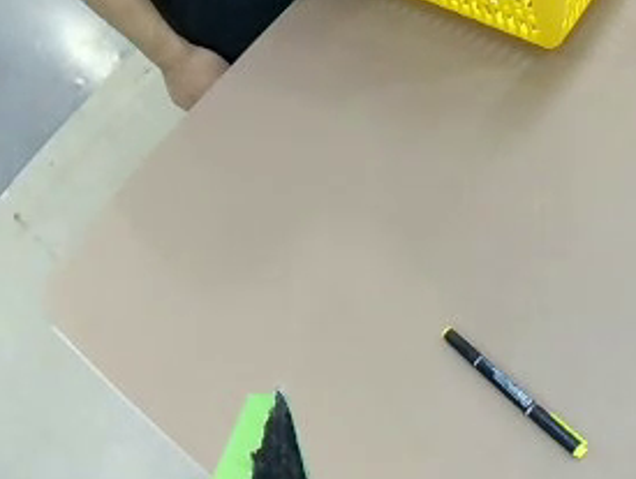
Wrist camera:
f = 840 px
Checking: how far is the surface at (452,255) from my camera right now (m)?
0.633m.
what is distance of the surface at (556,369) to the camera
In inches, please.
22.5in.
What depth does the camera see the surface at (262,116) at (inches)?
29.1in.
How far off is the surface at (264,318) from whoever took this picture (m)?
0.655m.
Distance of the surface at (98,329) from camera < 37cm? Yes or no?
No.
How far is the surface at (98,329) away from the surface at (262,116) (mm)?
235mm.
